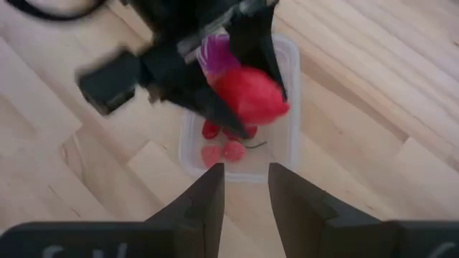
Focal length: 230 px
Can you see if the pink berry near 211,153 is left of the fingertips? Yes or no?
Answer:
yes
To get my fingers lined up with the red strawberry near 234,150, which way and how far do I move sideways?
Answer:
Relative to the jaws, the side-to-side position of the red strawberry near 234,150 is 0.1 inches to the left.
Estimate depth: the red strawberry near 234,150.
Answer:
The camera is separated from the red strawberry near 234,150 by 10.7 inches.
